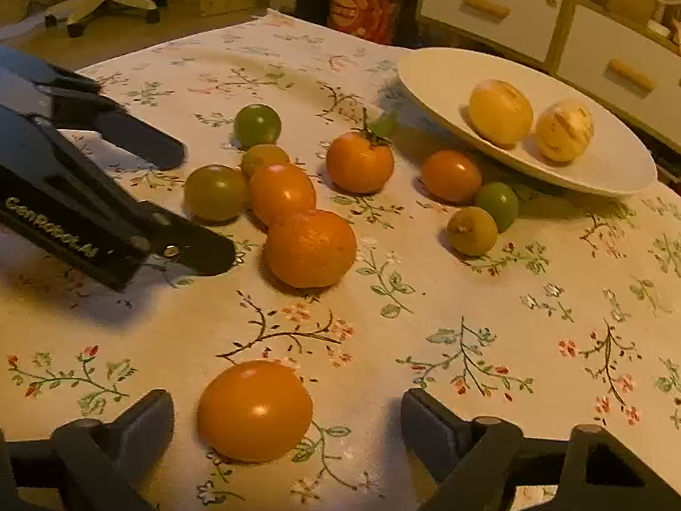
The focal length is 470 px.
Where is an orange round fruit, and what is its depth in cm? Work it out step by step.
Location: (253, 414)
Opposite edges: (197, 411), (312, 411)
Span in pixels = 312 − 197 = 115 px
Real span ≈ 3.6 cm
Distance from the camera = focal length × real span / span in pixels = 470 × 3.6 / 115 = 14.7 cm
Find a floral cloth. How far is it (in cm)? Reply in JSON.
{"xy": [629, 317], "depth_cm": 20.1}
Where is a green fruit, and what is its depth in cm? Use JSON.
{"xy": [497, 199], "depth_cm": 23.8}
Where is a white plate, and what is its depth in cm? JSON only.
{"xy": [616, 165], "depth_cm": 27.4}
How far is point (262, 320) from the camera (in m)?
0.19
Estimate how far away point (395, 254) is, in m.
0.23
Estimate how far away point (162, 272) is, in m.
0.20
